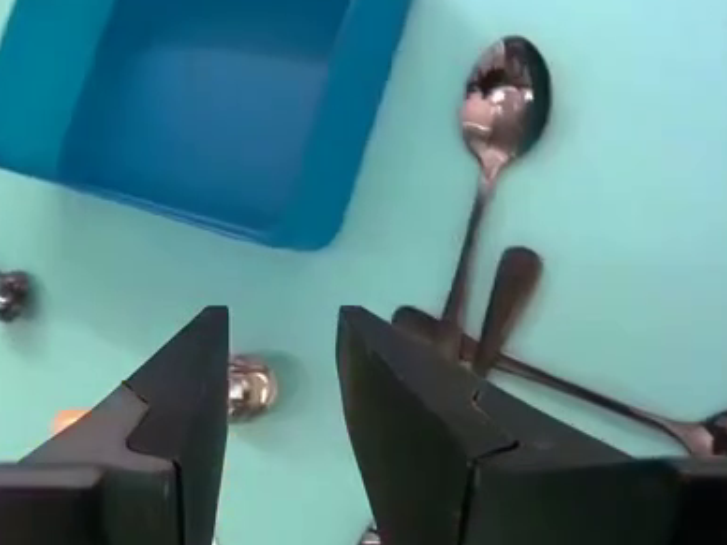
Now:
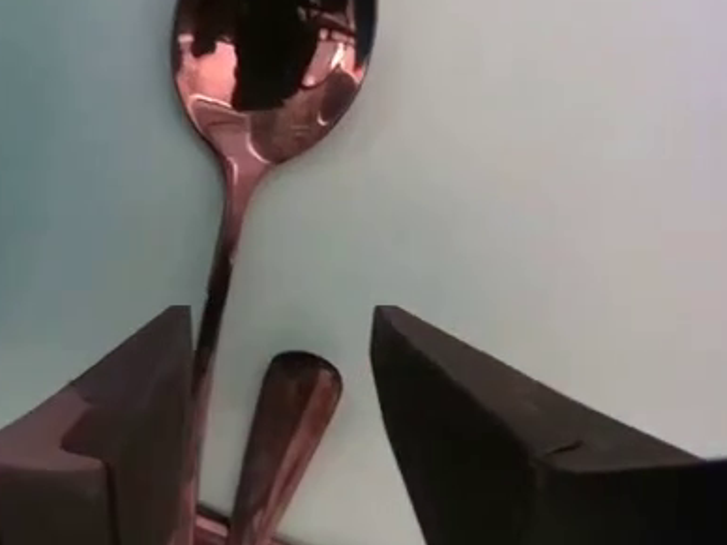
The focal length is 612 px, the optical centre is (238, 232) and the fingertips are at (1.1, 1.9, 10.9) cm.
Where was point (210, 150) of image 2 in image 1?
[471, 149]
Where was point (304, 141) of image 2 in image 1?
[520, 147]
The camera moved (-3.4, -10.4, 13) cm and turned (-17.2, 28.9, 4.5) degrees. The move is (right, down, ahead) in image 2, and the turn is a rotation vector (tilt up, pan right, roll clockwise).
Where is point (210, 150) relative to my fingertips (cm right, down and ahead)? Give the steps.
Same point in image 1: (471, 149)
Lens distortion: small
Corrected for the turn = (471, 149) rotated by (17.2, -28.9, -4.5) degrees = (140, -52)
Disparity in y = -52 - 150 = -202 px
Pixels from centre = -52 - 232 = -284 px
Depth = (focal length × move down - pixels from centre × move ahead) / disparity = (612 × (-10.4) - (-284) × 13) / (-202) = (-6364.8 - (-3692)) / (-202) = -2672.8 / (-202) = 13.2 cm
Right of the camera = (x - centre x) × depth / focal length = (210 - 238) × 13.2 / 612 = -0.6 cm
Down from the camera = (y - centre y) × depth / focal length = (150 - 232) × 13.2 / 612 = -1.8 cm
Offset = (right, down, depth) - fingertips = (-0.6, -1.8, 13.2) - (1.1, 1.9, 10.9) = (-1.7, -3.7, 2.3) cm
Would closing now pinch that exact spot? no
